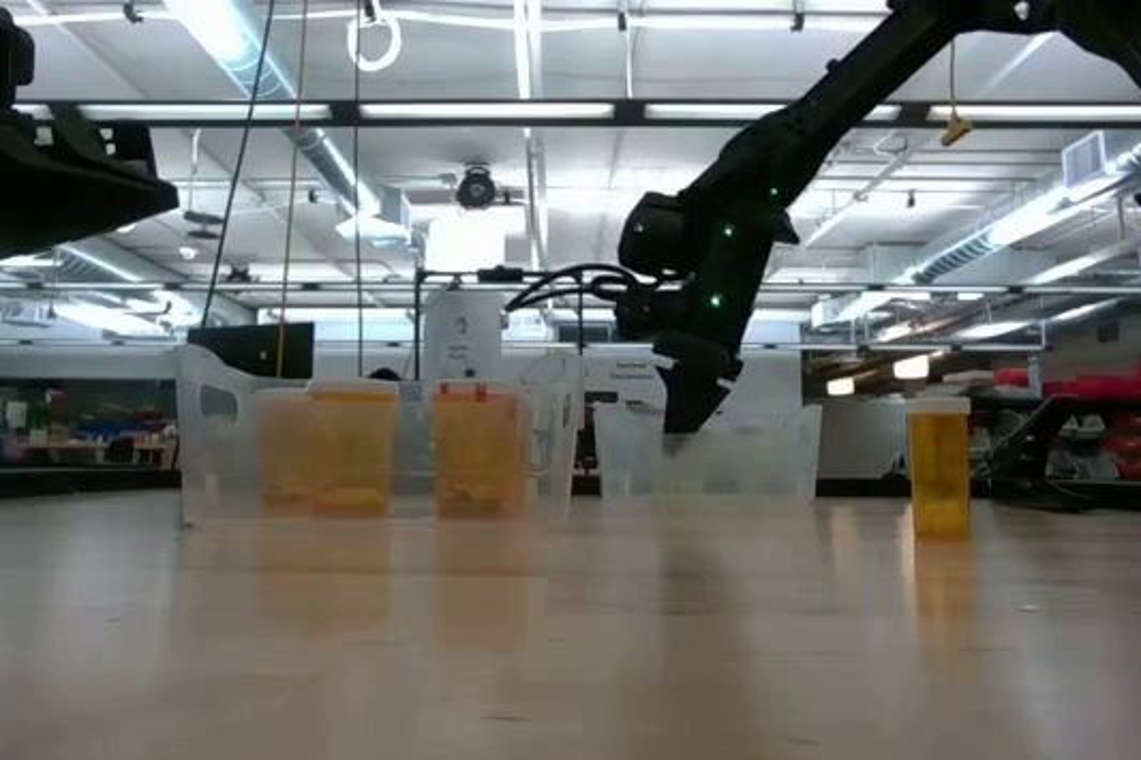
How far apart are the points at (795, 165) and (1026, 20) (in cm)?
19.0
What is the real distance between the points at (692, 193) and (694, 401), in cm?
17.8
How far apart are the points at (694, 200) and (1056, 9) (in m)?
0.280
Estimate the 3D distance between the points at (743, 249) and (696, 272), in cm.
4.4
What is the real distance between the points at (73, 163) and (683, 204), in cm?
46.2
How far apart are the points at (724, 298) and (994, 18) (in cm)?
28.6
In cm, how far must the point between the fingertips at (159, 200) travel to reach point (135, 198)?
1.1
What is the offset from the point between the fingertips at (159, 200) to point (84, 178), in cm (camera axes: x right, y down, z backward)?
-2.7, -0.6, 1.5
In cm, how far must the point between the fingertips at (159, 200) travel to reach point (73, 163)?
5.8
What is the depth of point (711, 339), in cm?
52.2
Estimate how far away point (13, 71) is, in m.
0.355
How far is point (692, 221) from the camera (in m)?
0.623
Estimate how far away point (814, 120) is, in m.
0.561
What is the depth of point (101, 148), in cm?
38.0
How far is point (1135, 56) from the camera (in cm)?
45.0
